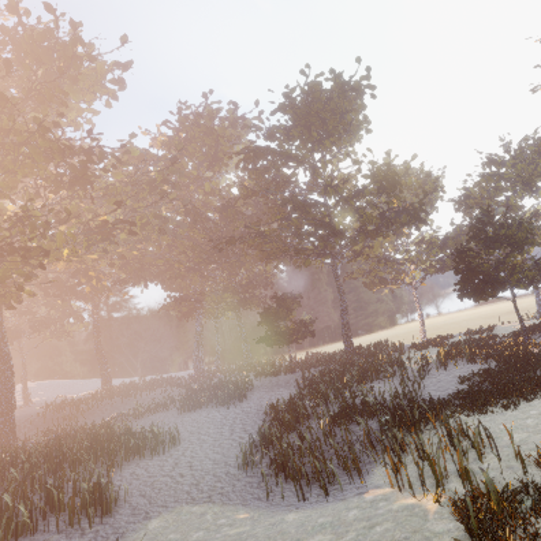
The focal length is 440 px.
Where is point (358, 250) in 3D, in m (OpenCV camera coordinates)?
(9.32, -2.16, 44.81)

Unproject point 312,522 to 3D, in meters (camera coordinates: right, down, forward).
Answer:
(1.19, 6.76, 12.18)

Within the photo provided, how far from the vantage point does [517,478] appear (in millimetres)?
10685

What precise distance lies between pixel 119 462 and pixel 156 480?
4.84 m

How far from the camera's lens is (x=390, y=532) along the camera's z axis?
33.3 ft

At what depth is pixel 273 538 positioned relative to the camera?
39.0 feet

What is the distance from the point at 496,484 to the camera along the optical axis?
35.2ft

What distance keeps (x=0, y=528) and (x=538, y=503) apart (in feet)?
53.7

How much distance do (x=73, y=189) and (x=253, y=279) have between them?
2603 cm

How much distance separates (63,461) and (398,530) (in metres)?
20.6

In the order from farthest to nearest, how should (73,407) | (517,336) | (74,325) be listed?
(74,325)
(73,407)
(517,336)

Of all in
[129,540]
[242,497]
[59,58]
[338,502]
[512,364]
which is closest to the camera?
[338,502]

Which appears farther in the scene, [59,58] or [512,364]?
[59,58]

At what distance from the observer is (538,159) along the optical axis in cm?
4155

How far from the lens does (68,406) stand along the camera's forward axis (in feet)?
169

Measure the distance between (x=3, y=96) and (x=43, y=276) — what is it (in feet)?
104

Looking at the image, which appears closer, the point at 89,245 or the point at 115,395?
the point at 89,245

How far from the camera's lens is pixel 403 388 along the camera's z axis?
2203 cm

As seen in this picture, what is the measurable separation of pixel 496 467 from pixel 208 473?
488 inches

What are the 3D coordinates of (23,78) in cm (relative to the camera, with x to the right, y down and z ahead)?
(-1889, -1502, 3562)

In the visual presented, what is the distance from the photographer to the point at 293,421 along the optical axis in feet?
70.7

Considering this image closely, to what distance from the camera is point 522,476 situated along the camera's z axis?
10725 mm

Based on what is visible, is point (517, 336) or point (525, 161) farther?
point (525, 161)
